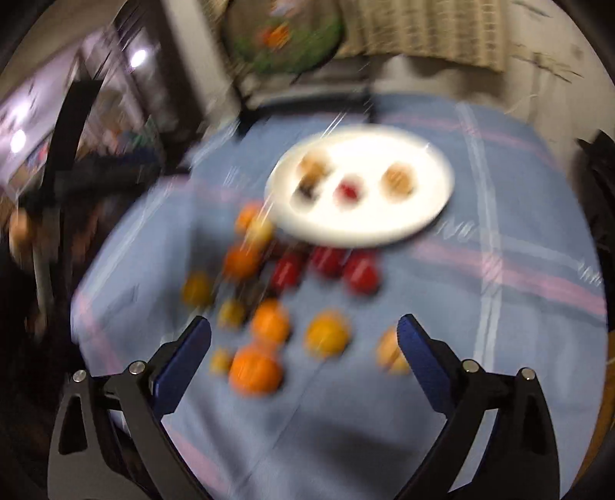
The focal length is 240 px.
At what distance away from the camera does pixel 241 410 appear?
179mm

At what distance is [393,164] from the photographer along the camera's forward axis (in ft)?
1.090

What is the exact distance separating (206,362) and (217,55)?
159.6cm

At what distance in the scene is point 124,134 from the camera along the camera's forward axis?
141.0cm

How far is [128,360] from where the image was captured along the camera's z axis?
8.97 inches

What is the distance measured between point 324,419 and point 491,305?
192 millimetres

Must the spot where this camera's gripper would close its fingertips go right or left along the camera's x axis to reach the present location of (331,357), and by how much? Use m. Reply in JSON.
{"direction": "right", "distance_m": 0.024}

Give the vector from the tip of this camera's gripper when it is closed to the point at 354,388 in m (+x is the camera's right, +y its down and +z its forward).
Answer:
(0.041, 0.081, 0.046)

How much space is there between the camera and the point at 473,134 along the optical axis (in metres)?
0.334

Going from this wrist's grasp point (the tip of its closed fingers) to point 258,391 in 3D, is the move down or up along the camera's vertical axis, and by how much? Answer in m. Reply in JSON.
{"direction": "down", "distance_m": 0.081}

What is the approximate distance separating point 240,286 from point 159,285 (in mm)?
158

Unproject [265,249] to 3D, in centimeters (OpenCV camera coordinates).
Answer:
(-4.5, -0.2, 27.0)

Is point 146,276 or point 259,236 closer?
point 259,236

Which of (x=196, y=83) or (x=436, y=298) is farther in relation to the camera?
(x=196, y=83)

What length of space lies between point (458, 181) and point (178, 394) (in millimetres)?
379

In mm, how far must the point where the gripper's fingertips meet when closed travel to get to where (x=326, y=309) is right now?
107

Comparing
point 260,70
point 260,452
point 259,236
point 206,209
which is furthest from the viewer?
point 260,70

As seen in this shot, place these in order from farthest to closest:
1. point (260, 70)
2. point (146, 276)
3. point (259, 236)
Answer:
1. point (260, 70)
2. point (146, 276)
3. point (259, 236)

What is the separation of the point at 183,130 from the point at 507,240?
5.934 feet

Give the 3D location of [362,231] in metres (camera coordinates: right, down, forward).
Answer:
(0.068, -0.023, 0.271)

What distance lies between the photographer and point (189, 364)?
0.084 metres

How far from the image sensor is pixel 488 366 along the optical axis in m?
0.146

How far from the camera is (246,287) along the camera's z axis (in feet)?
0.803

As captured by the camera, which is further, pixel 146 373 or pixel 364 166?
pixel 364 166

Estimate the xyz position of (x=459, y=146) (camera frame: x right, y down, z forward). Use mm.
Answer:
(275, -186, 324)

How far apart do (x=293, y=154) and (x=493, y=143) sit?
38.7 cm

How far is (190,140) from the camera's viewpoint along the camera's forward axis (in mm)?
1411
